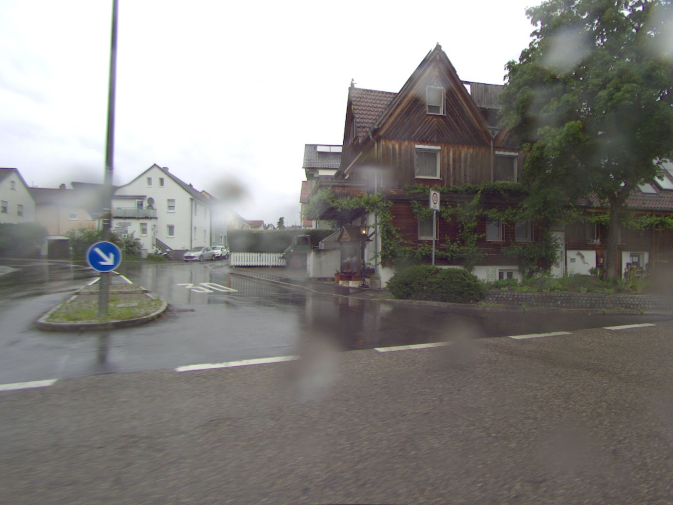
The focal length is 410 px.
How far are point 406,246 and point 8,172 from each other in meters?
52.3

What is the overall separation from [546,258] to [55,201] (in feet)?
219

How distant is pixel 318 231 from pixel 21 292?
115 ft

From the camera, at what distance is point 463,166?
17.6 metres

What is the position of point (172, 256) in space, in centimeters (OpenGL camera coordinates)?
(-1771, -39, -4590)

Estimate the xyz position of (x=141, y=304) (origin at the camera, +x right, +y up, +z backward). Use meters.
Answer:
(-4.34, -1.13, -9.51)

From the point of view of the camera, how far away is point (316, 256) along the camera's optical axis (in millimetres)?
19105

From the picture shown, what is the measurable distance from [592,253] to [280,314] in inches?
749

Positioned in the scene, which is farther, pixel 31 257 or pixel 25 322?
pixel 31 257

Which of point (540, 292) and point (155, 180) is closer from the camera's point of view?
point (540, 292)

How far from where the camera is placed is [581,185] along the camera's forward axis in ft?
49.4

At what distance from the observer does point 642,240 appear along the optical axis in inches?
757

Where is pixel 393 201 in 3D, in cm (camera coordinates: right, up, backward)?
(238, 200, -1698)

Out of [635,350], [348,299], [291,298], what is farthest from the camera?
[291,298]

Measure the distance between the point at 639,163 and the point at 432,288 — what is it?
295 inches

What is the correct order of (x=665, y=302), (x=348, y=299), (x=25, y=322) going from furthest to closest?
(x=348, y=299) → (x=665, y=302) → (x=25, y=322)

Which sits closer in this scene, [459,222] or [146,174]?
[459,222]

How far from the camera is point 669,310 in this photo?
36.2ft

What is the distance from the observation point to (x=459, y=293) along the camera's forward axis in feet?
40.3

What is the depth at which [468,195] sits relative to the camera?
17.2m

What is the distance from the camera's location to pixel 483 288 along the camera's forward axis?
1242cm

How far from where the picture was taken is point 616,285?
1220cm

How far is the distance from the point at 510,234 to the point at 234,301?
18.2 meters
